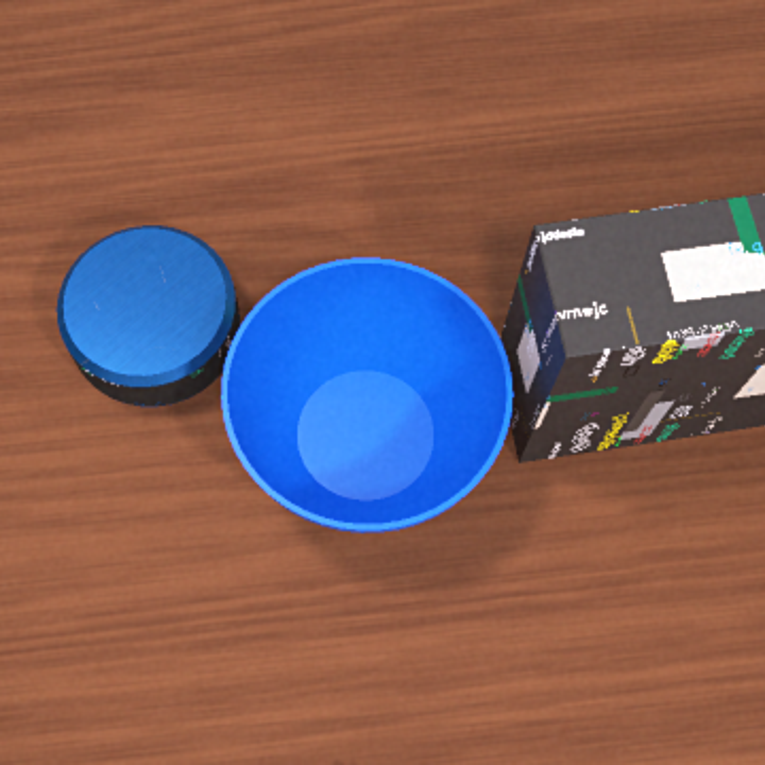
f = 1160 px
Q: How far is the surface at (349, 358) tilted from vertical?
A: around 34°
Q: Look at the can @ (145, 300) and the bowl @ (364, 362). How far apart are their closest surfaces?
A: around 21 millimetres
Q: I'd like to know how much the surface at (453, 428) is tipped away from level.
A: around 58°
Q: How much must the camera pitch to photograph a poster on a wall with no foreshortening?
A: around 69°
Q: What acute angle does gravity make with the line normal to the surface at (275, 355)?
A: around 65°
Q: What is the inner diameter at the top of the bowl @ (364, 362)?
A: around 121 millimetres
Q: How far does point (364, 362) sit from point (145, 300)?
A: around 110 millimetres
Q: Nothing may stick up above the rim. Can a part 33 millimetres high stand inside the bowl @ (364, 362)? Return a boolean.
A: true
